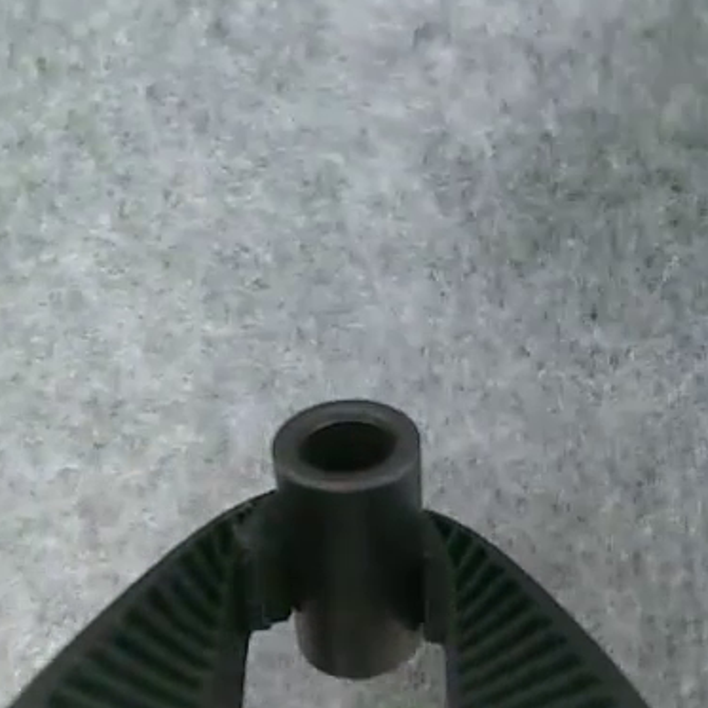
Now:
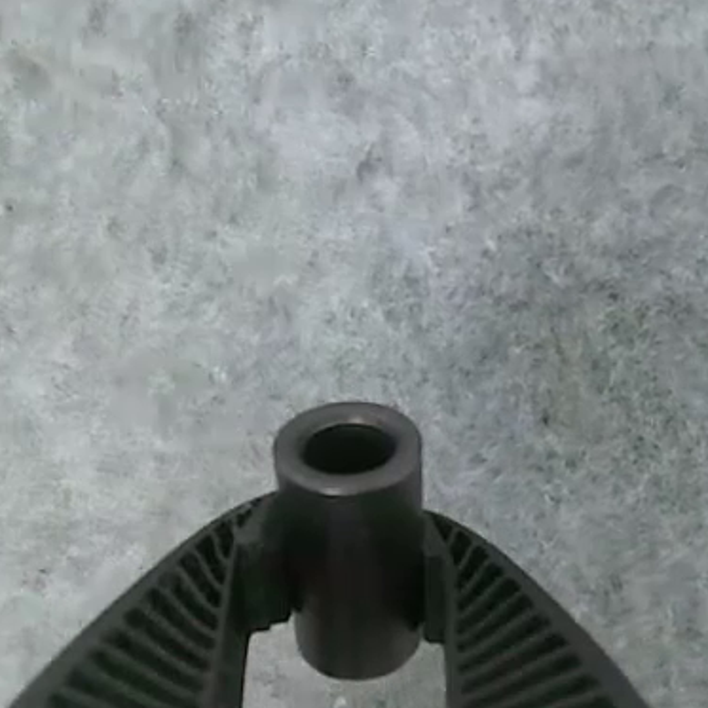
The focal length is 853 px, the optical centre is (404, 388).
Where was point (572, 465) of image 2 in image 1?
[615, 362]
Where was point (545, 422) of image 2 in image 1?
[593, 318]
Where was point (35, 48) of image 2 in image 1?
out of view
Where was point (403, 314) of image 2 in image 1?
[454, 199]
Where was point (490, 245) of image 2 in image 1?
[550, 128]
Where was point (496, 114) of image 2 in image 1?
out of view
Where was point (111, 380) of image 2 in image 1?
[159, 260]
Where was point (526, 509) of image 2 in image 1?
[567, 403]
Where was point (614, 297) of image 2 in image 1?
[677, 189]
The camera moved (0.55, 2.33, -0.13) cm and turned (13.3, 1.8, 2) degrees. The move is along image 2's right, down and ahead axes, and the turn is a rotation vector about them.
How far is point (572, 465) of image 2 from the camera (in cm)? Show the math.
Same point in image 1: (615, 362)
Lens distortion: small
Without the rotation = (615, 362) rotated by (-13.3, -1.8, -2) degrees = (593, 555)
Disparity in y = 555 - 465 = 90 px
Pixels from centre = 555 - 388 = 167 px
Depth = (focal length * move down - pixels from centre * move ahead) / disparity = (853 * 2.33 - 167 * (-0.13)) / 90 = (1987.49 - (-21.71)) / 90 = 2009.2 / 90 = 22.3 cm
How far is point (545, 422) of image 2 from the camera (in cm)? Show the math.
Same point in image 1: (593, 318)
Lens distortion: small
Without the rotation = (593, 318) rotated by (-13.3, -1.8, -2) degrees = (567, 511)
Disparity in y = 511 - 422 = 89 px
Pixels from centre = 511 - 388 = 123 px
Depth = (focal length * move down - pixels from centre * move ahead) / disparity = (853 * 2.33 - 123 * (-0.13)) / 89 = (1987.49 - (-15.99)) / 89 = 2003.48 / 89 = 22.5 cm
